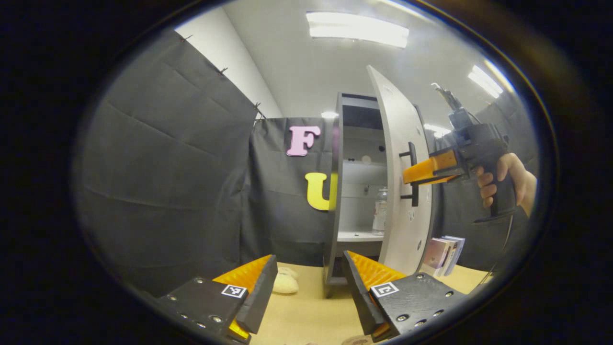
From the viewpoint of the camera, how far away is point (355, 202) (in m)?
0.76

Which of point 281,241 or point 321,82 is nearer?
point 281,241

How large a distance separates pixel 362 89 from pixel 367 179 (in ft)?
7.80

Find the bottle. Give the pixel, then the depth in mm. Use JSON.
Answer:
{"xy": [380, 211], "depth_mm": 504}

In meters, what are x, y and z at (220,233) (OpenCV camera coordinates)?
(-0.577, 0.455, 0.842)

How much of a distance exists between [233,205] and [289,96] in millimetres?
2689

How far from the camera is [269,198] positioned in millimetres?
1100

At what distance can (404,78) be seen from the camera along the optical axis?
61.03 inches

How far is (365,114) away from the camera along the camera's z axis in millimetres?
670

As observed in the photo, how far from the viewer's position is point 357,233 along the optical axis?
546 mm

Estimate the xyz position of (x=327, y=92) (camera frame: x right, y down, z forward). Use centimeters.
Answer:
(41.8, -175.5, 249.6)

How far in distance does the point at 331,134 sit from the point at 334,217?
1056mm

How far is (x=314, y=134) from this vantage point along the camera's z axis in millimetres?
1361

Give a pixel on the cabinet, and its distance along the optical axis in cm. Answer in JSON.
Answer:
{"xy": [352, 191], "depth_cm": 78.1}

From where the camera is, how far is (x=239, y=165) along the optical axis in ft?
3.73

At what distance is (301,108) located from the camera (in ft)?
10.14

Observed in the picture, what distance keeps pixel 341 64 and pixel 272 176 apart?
7.235 feet

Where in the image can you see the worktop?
(312,306)

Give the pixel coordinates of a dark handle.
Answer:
(415, 195)

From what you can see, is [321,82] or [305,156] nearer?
[305,156]

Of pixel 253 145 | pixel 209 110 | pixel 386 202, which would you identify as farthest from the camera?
pixel 253 145
